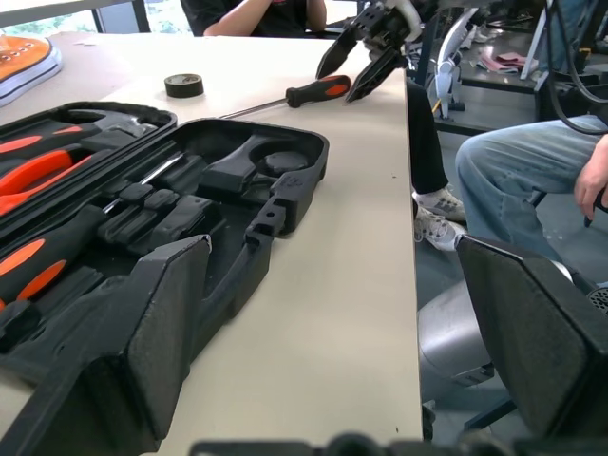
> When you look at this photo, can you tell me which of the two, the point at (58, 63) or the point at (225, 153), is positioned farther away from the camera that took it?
point at (58, 63)
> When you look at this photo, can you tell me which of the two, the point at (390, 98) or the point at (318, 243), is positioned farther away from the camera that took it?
point at (390, 98)
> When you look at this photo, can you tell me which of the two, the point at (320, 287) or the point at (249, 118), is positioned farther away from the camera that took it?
point at (249, 118)
